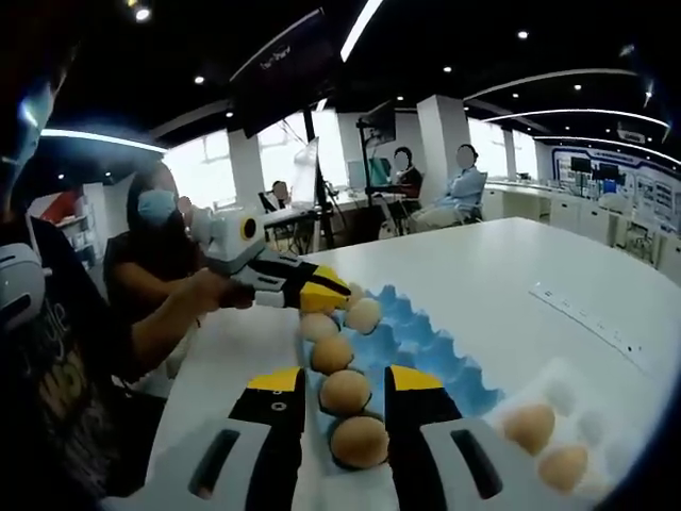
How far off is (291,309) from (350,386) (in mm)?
246

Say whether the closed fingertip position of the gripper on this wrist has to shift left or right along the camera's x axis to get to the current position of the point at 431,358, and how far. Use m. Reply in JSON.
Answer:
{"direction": "right", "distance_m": 0.075}

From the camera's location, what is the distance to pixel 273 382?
0.272 feet

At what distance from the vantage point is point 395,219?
2.254 metres

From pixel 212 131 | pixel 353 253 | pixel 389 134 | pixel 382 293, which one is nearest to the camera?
pixel 382 293

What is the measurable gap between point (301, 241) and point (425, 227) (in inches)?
51.90

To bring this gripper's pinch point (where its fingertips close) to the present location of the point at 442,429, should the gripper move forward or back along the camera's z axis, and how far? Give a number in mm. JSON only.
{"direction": "back", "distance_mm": 76}

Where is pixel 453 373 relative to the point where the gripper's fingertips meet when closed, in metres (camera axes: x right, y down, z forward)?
(0.090, 0.047, 0.045)

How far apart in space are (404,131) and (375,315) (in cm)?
507.1

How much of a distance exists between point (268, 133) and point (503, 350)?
4.856m

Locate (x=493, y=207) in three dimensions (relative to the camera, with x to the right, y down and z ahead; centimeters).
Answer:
(201.8, -76.0, 249.5)

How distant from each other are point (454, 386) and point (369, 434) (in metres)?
0.096

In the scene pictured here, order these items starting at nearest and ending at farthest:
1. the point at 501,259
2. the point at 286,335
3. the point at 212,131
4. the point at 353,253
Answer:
the point at 286,335 → the point at 501,259 → the point at 353,253 → the point at 212,131

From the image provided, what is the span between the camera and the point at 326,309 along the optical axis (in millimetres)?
280

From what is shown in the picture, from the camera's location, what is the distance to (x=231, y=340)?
303mm

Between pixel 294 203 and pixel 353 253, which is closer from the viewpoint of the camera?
pixel 353 253

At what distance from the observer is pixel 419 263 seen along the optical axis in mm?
487

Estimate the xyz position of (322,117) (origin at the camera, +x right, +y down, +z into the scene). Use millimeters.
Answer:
(-446, -2958, 3853)

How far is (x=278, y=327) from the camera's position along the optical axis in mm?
329

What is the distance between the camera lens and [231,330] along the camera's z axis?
1.072 ft

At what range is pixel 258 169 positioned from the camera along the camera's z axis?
13.075ft

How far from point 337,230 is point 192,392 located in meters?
2.192

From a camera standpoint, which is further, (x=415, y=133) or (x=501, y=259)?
(x=415, y=133)

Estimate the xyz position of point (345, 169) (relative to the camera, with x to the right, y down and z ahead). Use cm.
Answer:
(0.9, -188.1, 425.2)

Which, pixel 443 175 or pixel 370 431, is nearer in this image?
pixel 370 431

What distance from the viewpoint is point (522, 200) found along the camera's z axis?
224.1 centimetres

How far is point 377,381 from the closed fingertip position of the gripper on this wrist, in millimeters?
72
